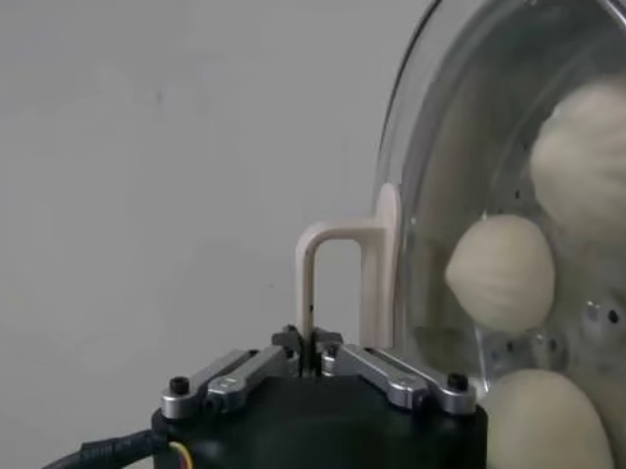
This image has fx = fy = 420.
[request] Say which is nearer to the lens: the surface at (84,405) or the baozi at pixel (501,270).
[reply] The baozi at pixel (501,270)
[request] Say which is nearer to the lens: the surface at (542,286) or the surface at (260,307).
[reply] The surface at (542,286)
[request] Say which is nearer to the lens: the surface at (82,42) or the surface at (129,416).
[reply] The surface at (82,42)
[request] The surface at (13,403) — depth?
[reply] 541 millimeters
[request] distance camera the surface at (93,92)
[reply] 481 millimeters
[request] I need the actual distance from the baozi at pixel (501,270) to the surface at (129,416), not the on-screen one.
[reply] 518 millimeters
